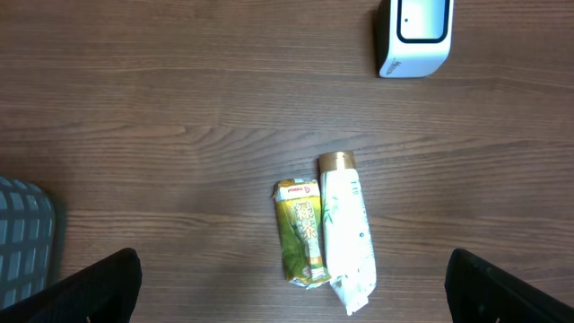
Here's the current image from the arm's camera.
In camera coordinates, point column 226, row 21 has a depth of 44.5cm.
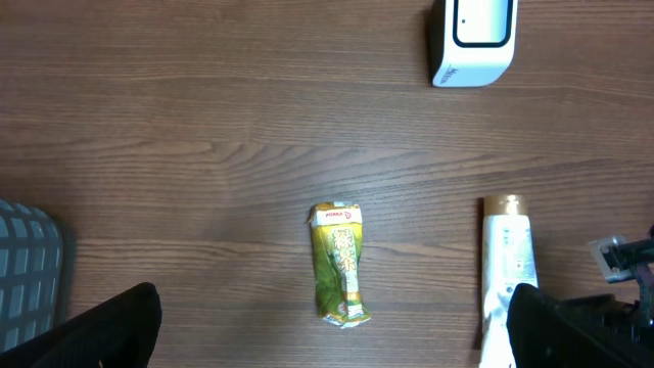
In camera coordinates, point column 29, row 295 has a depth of 31.4cm.
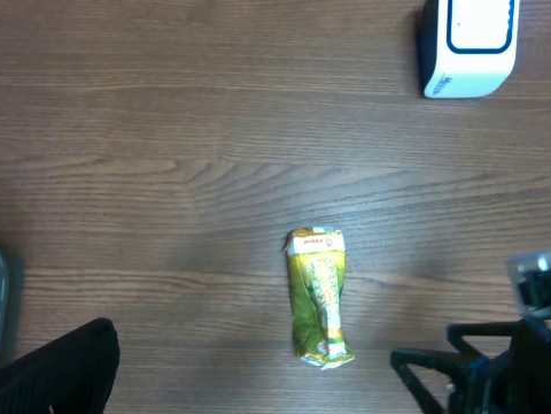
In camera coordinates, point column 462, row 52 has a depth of 37.6cm.
